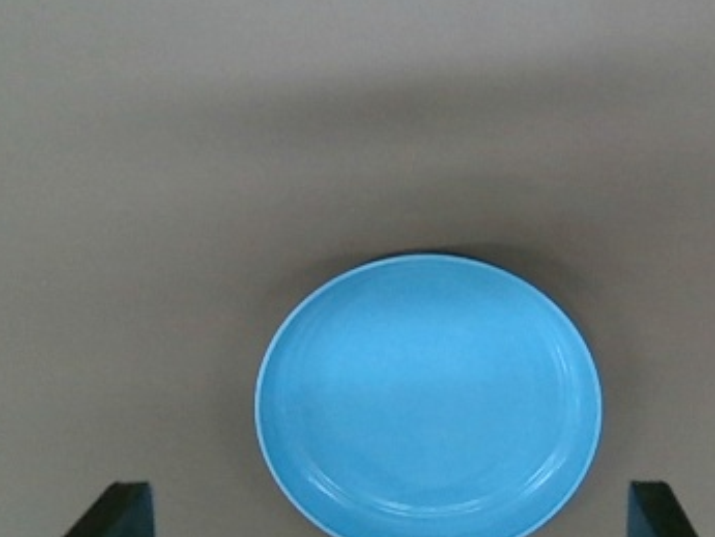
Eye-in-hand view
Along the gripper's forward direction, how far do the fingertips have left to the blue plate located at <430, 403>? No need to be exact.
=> Approx. 12 in
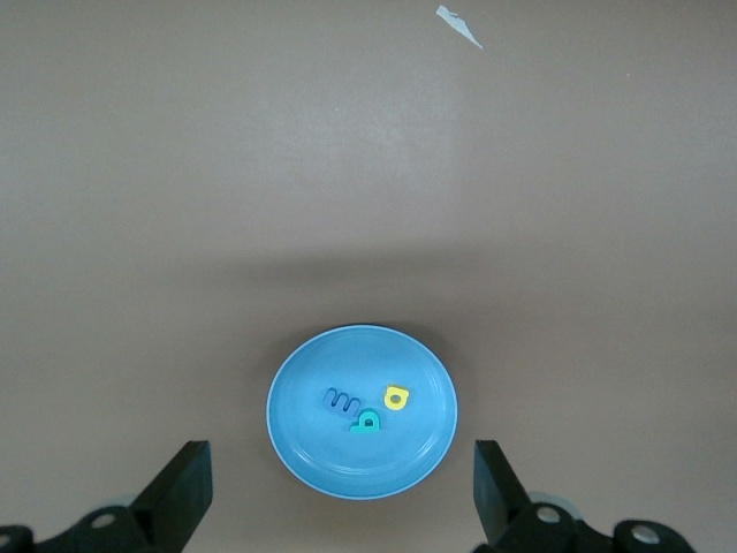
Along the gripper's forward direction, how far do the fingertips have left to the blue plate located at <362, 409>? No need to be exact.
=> Approx. 12 in
